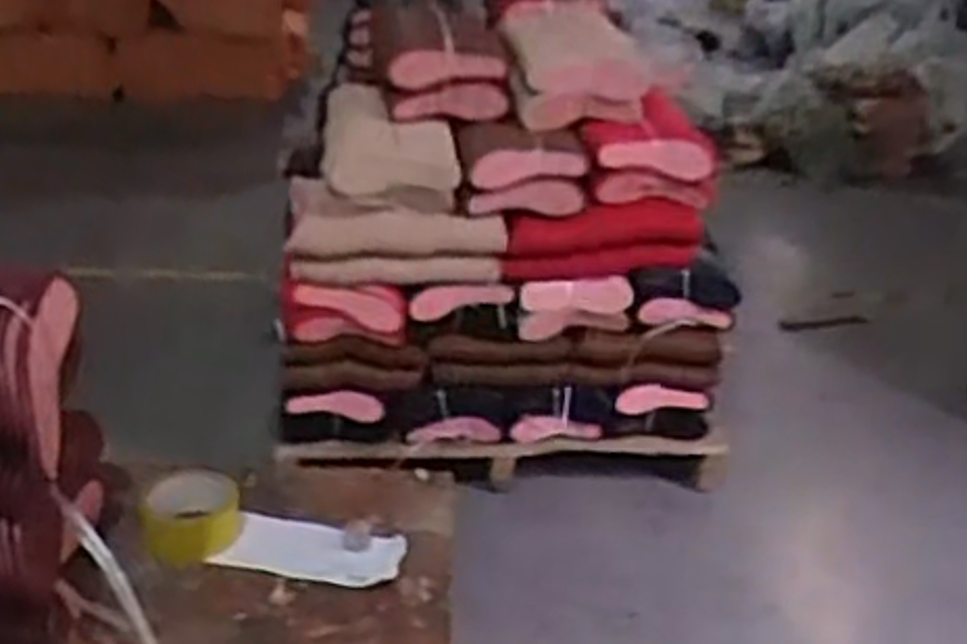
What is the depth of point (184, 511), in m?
1.174
